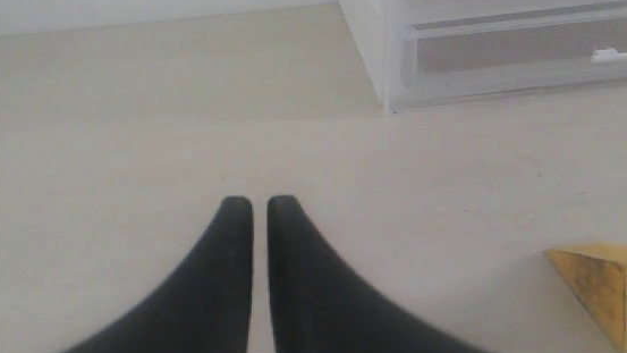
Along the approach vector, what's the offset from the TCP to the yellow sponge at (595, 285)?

Roughly 13.7cm.

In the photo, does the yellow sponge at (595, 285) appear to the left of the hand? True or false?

false

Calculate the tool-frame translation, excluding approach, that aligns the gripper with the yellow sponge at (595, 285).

16.9cm right, then 11.5cm down.

